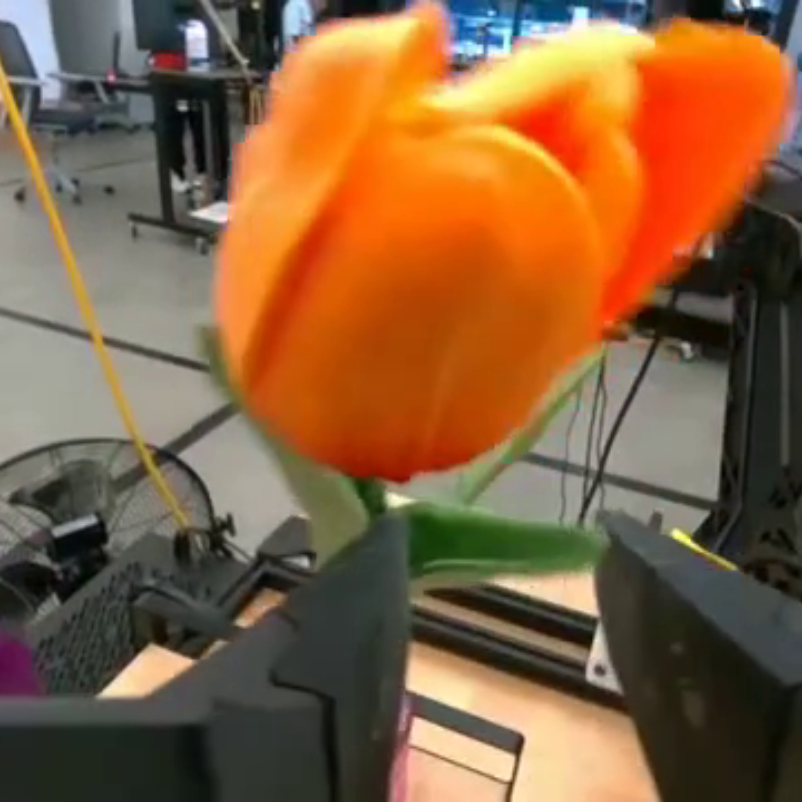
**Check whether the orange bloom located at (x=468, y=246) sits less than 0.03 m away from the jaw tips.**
Nope

